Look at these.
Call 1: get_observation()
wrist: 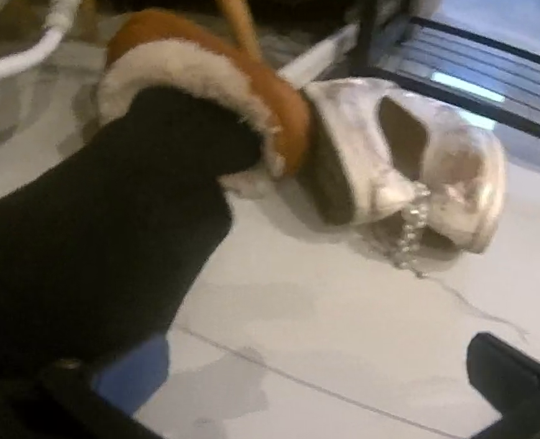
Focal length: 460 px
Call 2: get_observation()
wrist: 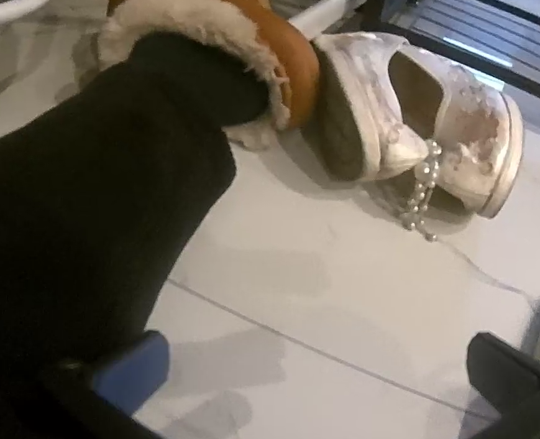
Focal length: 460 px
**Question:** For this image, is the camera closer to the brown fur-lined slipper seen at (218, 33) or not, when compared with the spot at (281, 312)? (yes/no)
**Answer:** no

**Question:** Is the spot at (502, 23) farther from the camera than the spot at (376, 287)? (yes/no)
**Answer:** yes

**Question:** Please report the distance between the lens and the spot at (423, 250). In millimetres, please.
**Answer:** 313 mm

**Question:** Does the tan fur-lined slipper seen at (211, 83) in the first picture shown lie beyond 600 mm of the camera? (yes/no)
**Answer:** no

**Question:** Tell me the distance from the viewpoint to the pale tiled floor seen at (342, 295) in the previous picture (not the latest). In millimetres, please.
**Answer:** 319 mm

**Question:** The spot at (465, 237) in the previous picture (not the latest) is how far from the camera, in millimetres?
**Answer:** 307 mm

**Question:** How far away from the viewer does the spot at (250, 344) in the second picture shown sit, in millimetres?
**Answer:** 255 mm

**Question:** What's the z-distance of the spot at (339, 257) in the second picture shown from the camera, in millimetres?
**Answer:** 304 mm

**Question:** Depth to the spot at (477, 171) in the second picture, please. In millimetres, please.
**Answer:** 287 mm

